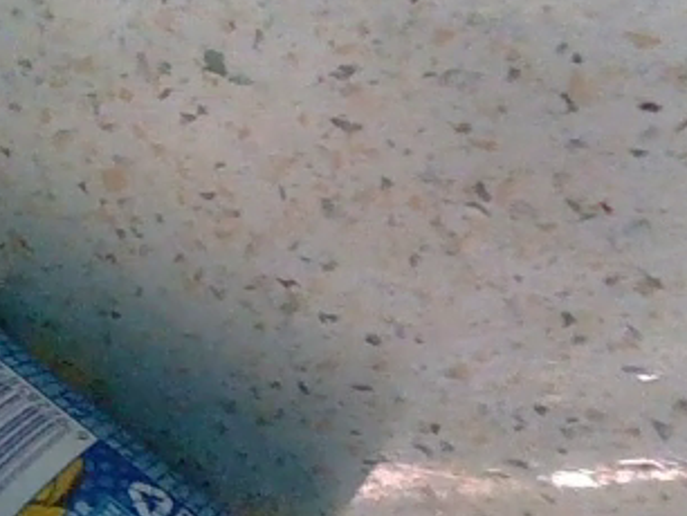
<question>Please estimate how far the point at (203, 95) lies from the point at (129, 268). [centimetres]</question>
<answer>3.3 centimetres</answer>
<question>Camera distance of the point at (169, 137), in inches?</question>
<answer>5.3 inches</answer>
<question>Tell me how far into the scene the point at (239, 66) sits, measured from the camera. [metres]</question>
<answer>0.126 metres</answer>
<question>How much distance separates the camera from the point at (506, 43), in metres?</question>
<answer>0.114 metres</answer>
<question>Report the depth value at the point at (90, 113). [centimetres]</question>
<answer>13.7 centimetres</answer>
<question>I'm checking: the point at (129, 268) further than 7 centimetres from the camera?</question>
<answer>yes</answer>
